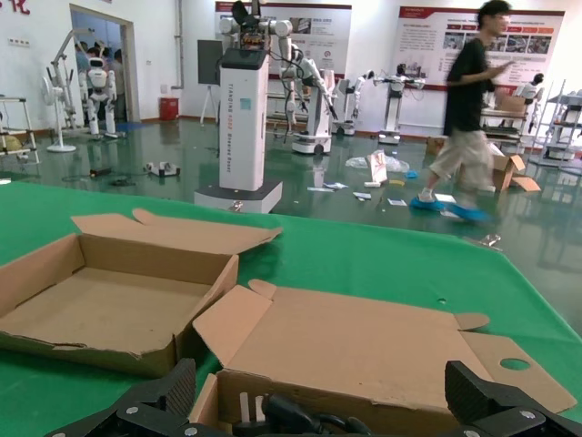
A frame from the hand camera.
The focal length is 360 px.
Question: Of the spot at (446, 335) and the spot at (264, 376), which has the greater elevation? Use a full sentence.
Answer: Of the spot at (446, 335) and the spot at (264, 376), the spot at (264, 376) is higher.

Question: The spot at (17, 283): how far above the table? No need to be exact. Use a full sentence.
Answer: The spot at (17, 283) is 28 millimeters above the table.

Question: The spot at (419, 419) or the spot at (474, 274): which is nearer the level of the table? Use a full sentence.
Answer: Of the spot at (419, 419) and the spot at (474, 274), the spot at (474, 274) is lower.

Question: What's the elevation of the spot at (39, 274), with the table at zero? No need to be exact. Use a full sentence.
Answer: The spot at (39, 274) is 24 millimeters above the table.

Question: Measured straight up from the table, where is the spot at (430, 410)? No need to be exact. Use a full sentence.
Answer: Measured up from the table, the spot at (430, 410) is at 51 millimeters.

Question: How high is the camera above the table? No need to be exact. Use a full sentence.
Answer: The camera is 270 millimeters above the table.

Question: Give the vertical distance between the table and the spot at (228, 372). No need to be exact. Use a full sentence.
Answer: Relative to the table, the height of the spot at (228, 372) is 52 millimeters.

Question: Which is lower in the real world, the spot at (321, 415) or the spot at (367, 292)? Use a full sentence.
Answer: Of the spot at (321, 415) and the spot at (367, 292), the spot at (367, 292) is lower.

